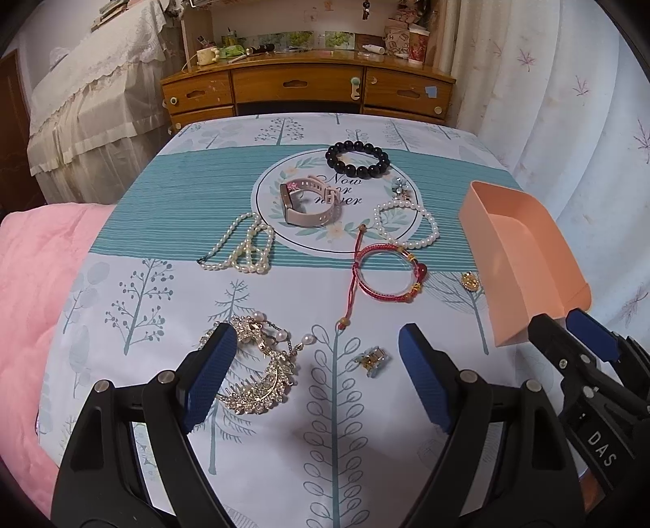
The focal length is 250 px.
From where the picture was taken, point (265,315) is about 19.5 cm away.
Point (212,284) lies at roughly 21.2 cm from the camera.
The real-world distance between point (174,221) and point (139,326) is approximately 13.5 cm.
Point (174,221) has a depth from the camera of 26.4 cm.
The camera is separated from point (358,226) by 25.1 cm.
